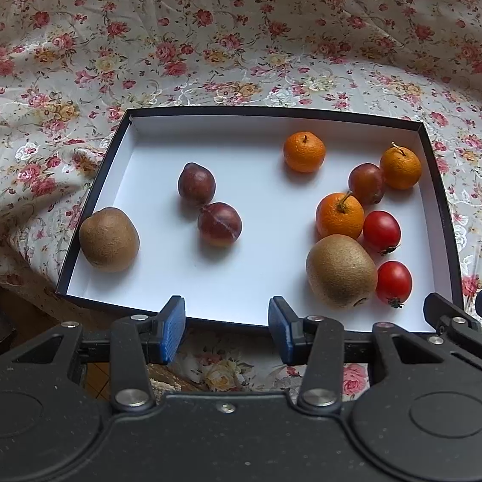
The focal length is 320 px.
Hit the kiwi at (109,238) sideways toward the farthest side edge of the frame. Which way is that, right or left?
Right
Which object has less sideways clearance from the picture's left border, the red fruit at (220,225) or the reddish fruit at (393,287)?
The red fruit
Starting above the kiwi, does the gripper need to move right in the image to reach the red fruit at (220,225)?
Yes
